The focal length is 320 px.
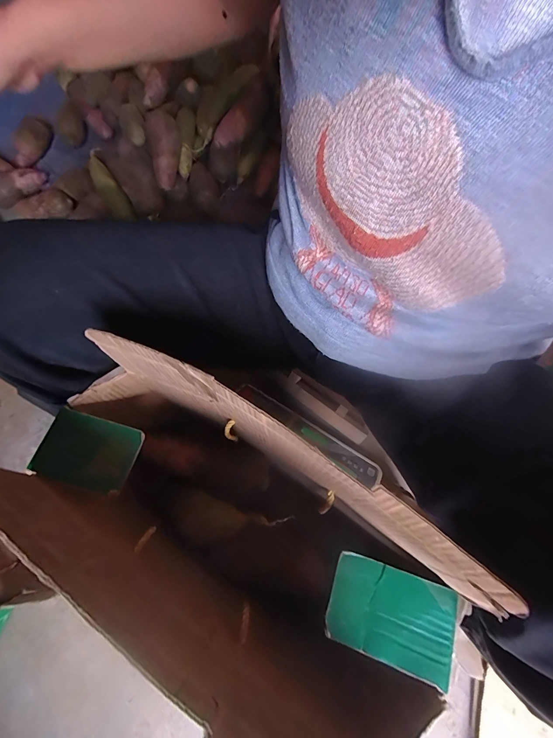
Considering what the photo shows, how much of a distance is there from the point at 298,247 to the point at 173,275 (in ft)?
0.425

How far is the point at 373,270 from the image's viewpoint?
0.229 m

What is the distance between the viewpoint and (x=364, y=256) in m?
0.225

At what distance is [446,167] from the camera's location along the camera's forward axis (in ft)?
0.546

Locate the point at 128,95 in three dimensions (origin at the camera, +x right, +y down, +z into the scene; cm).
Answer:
(-39.7, -73.2, 86.0)

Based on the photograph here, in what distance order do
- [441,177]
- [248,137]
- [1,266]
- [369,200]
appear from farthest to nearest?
[248,137] > [1,266] > [369,200] > [441,177]

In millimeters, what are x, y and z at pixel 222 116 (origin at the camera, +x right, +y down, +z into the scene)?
(-135, -630, 800)

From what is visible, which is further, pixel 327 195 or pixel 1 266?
pixel 1 266

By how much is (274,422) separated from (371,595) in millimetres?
169

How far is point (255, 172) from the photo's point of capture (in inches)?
34.03

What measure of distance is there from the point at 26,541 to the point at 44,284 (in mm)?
186

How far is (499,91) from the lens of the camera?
0.496 ft

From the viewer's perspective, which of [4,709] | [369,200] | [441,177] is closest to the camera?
[441,177]

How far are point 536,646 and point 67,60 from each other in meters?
0.622

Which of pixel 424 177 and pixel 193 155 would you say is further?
pixel 193 155

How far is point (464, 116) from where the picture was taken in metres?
0.156

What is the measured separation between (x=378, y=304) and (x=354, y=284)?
0.026m

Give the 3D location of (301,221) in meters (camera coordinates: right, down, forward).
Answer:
(0.020, -0.121, 0.262)

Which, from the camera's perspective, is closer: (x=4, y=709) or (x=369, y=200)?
(x=369, y=200)

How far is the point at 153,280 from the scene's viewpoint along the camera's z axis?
30.3 cm

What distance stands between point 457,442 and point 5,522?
377 millimetres

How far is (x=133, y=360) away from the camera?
10.96 inches

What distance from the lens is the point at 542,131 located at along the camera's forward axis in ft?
0.477
